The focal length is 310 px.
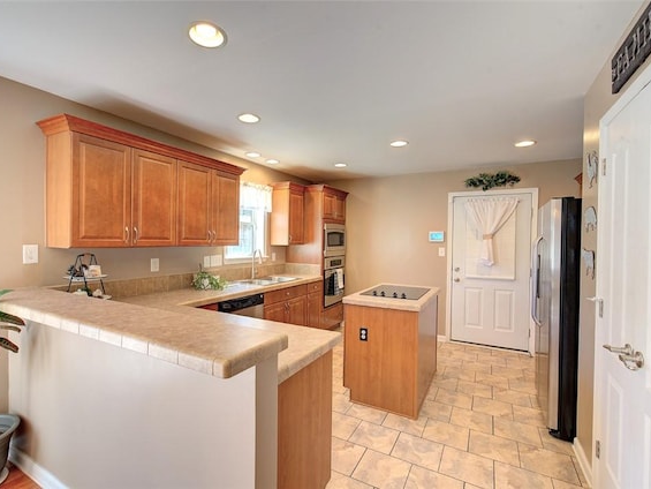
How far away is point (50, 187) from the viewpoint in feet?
6.95

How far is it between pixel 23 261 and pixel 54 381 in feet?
3.15

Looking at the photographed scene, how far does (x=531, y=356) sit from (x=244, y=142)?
14.0ft

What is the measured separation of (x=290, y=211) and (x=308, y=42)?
9.26ft

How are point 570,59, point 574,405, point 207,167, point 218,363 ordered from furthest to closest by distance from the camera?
point 207,167
point 574,405
point 570,59
point 218,363

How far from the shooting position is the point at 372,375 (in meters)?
2.69

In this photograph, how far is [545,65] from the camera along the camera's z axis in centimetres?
181

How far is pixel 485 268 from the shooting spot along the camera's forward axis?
4354mm

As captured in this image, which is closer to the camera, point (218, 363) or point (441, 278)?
point (218, 363)

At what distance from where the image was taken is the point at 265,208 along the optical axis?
14.0ft

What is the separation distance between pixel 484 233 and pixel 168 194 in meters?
3.87

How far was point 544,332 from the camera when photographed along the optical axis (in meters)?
2.54

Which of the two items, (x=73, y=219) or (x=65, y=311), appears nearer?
(x=65, y=311)

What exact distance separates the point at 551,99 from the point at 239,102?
2.20 meters

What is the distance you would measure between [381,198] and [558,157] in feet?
7.30

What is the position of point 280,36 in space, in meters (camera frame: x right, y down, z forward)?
(-0.22, -1.01, 1.52)

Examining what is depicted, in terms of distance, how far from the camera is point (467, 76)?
191 cm

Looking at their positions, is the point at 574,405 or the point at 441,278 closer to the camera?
the point at 574,405

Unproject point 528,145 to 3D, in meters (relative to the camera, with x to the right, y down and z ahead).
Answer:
(2.10, -1.03, 3.33)

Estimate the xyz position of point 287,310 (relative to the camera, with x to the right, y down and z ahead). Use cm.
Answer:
(-46, 78, 371)

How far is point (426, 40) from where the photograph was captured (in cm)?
156

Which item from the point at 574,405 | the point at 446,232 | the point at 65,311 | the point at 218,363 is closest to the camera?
the point at 218,363

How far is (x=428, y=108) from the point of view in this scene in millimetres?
2390
